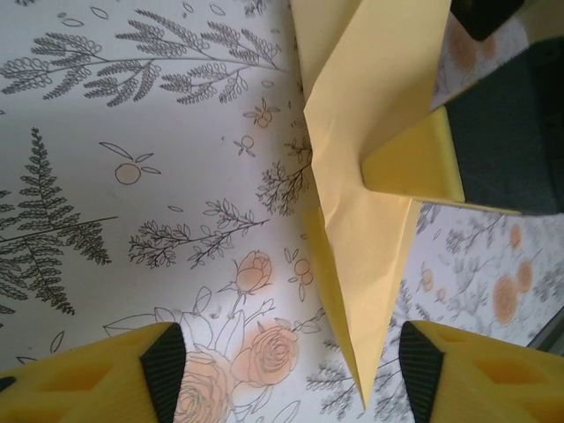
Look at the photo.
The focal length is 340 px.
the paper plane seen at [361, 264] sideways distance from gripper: Right by 3.1 cm.
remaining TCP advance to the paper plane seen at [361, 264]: 5.6 cm.
